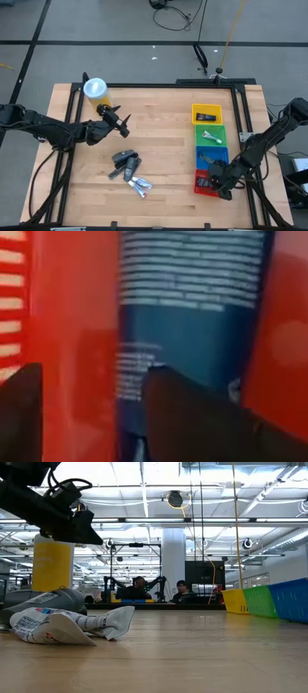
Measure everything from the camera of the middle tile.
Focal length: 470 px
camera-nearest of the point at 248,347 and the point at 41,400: the point at 41,400
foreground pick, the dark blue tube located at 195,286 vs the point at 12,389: the point at 12,389
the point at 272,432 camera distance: 3.1 inches
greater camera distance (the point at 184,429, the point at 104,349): the point at 104,349
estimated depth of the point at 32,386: 3.5 inches
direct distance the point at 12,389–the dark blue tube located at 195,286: 2.7 inches
